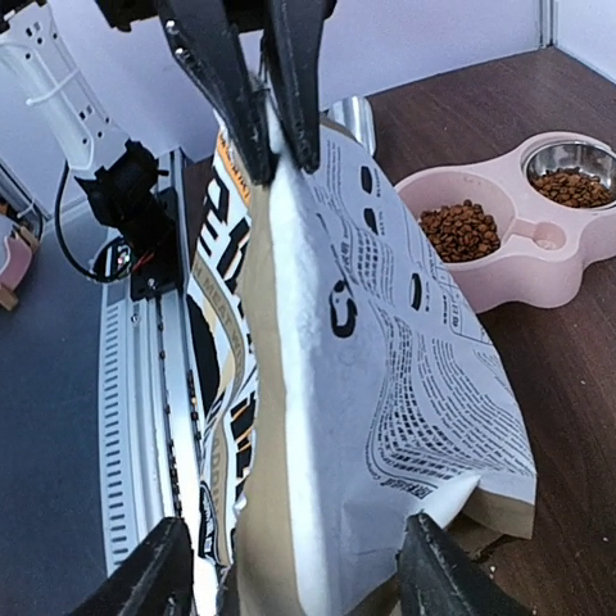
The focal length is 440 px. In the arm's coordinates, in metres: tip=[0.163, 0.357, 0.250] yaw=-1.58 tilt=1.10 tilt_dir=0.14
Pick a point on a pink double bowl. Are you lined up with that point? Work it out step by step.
Pink double bowl: pixel (552, 240)
Spot straight below the gripper: (296, 538)
Error right in the picture ≈ 0.188 m
Error up in the picture ≈ 0.238 m
Picture right, in the arm's axes = (cos(yaw), sin(yaw)) = (cos(-1.58), sin(-1.58)) = (-0.009, -1.000)
Picture up, in the arm's axes = (-sin(yaw), cos(yaw)) = (1.000, -0.009)
Move = error right × picture right + error up × picture up = 0.188 × (-0.009, -1.000) + 0.238 × (1.000, -0.009) = (0.236, -0.190) m
Goal = tip + move = (0.163, 0.357) + (0.236, -0.190) = (0.399, 0.167) m
Distance to move = √(0.236² + (-0.190)²) = 0.303 m
Lined up (within 0.02 m)? 0.303 ≥ 0.02, so no
